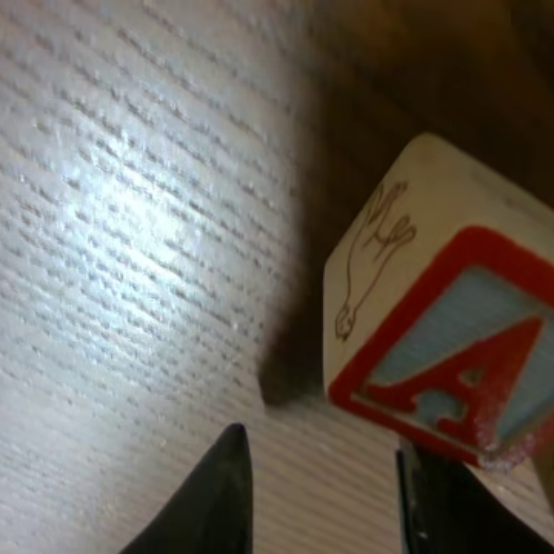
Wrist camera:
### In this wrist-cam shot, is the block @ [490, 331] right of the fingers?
Yes

